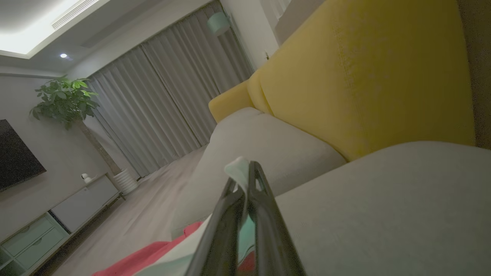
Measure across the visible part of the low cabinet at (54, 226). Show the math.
Actual size ≈ 34.2 cm
Endpoints: (45, 212), (65, 241)
Size in pixels = √((65 − 45)² + (241 − 212)²) = 35 px
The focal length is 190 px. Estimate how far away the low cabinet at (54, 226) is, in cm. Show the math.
Distance = focal length × actual size / size in pixels = 190 × 34.2 / 35 = 185.7 cm
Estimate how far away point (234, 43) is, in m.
3.23
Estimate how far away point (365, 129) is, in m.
0.44
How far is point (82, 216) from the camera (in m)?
2.08
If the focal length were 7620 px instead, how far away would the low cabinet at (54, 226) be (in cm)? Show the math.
Distance = focal length × actual size / size in pixels = 7620 × 34.2 / 35 = 7445.8 cm
